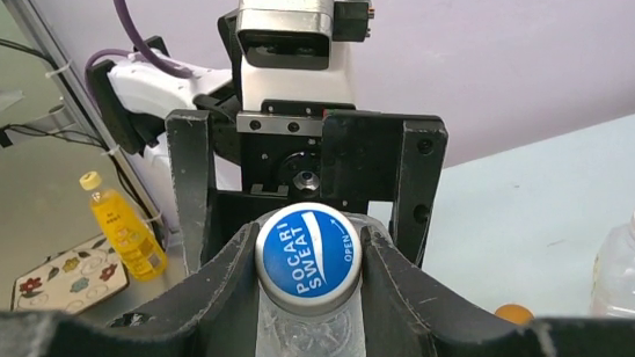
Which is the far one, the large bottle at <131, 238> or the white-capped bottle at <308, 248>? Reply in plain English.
Comparing the large bottle at <131, 238> with the white-capped bottle at <308, 248>, the object at greater depth is the large bottle.
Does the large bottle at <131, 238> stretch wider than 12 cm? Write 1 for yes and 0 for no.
0
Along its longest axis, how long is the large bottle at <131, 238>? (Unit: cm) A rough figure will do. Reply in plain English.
In the real world, the longest dimension of the large bottle at <131, 238> is about 22 cm.
